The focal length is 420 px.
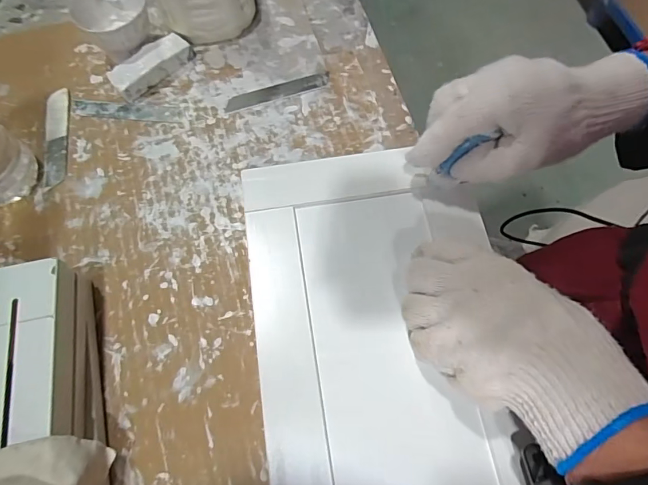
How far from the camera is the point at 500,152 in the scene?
0.28m

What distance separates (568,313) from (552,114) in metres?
0.12

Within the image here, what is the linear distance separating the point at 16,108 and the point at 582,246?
19.52 inches

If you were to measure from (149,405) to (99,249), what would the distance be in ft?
0.42

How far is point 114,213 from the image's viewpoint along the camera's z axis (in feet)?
1.13

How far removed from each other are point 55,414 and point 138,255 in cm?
12.4

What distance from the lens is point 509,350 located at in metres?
0.21

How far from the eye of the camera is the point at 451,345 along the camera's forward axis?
0.24 meters

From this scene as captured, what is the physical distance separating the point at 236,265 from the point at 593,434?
24.3 centimetres

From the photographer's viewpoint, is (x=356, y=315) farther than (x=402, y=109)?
No

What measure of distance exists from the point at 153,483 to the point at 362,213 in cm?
23.3

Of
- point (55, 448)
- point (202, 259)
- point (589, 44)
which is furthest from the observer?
point (589, 44)

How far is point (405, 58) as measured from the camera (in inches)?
58.23

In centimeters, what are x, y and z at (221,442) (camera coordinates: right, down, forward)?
(-6.7, 13.2, 28.0)

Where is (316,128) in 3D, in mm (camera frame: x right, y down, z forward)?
(-6, -100, 373)

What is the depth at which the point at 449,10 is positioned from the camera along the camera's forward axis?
1.52 meters

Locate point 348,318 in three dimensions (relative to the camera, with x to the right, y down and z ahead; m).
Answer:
(0.017, 0.054, 0.302)

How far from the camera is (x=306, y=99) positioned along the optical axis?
0.39 metres

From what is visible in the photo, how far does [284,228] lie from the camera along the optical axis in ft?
1.06

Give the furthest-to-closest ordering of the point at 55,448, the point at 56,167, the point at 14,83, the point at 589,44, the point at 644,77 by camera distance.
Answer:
the point at 589,44
the point at 14,83
the point at 56,167
the point at 644,77
the point at 55,448

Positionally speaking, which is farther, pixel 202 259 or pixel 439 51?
pixel 439 51

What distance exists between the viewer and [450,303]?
9.57 inches
